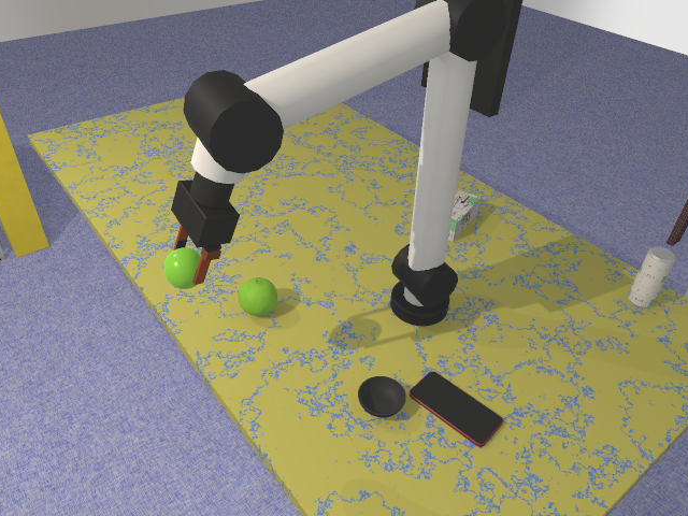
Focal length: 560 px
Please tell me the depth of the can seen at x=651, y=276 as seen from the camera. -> 117.7 cm
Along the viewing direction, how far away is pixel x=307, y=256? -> 133.0 cm
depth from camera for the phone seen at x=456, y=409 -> 99.6 cm
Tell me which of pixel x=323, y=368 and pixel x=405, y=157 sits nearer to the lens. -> pixel x=323, y=368
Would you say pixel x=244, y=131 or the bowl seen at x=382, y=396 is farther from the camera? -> the bowl seen at x=382, y=396
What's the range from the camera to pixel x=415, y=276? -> 110.5 cm
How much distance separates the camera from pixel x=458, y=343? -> 113.0 cm
